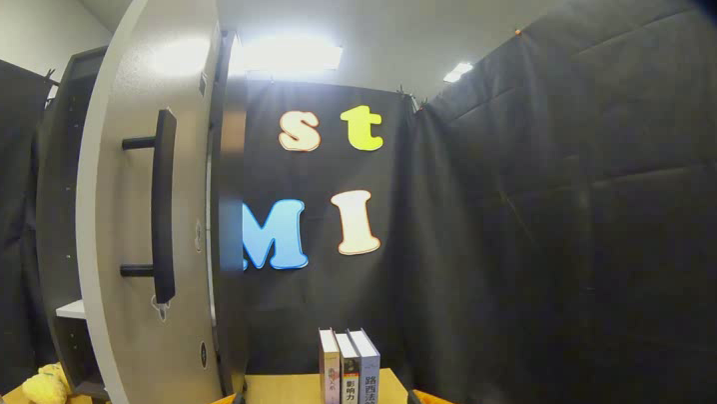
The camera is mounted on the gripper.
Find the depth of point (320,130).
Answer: about 136.1 cm
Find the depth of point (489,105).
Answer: about 98.4 cm
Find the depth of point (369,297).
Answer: about 115.9 cm
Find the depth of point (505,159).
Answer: about 90.1 cm
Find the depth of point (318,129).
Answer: about 135.9 cm
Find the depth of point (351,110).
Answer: about 144.6 cm
